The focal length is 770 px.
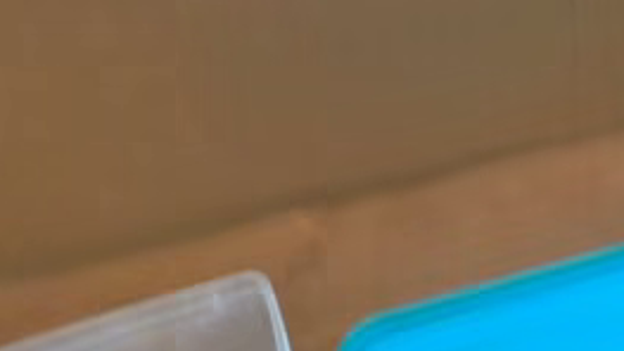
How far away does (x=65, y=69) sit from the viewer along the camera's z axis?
0.655 metres

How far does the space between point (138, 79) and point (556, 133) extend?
383mm

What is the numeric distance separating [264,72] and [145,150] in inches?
5.42

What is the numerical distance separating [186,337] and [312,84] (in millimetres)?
241

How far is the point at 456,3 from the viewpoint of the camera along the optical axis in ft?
2.057

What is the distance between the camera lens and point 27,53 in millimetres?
642

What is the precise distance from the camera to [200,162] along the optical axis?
0.720 meters

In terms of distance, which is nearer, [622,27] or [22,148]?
[622,27]

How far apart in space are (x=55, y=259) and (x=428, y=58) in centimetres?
43.0

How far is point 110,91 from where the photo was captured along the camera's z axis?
2.191 ft

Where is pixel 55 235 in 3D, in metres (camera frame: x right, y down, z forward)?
(-0.256, 0.061, 0.774)

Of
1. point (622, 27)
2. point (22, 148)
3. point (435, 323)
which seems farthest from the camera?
point (22, 148)

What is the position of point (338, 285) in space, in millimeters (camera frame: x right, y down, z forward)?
(23, 96, 668)

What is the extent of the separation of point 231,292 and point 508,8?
0.322 meters

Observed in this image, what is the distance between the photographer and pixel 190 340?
22.77 inches

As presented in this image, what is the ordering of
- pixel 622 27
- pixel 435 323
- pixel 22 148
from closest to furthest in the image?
pixel 435 323 < pixel 622 27 < pixel 22 148

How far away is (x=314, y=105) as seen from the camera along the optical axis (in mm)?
686

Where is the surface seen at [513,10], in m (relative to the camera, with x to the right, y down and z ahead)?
(0.166, -0.136, 0.635)

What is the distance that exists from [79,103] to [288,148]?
0.188 m

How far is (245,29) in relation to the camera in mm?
635

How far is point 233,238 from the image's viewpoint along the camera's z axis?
29.48 inches

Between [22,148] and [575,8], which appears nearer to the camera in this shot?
[575,8]
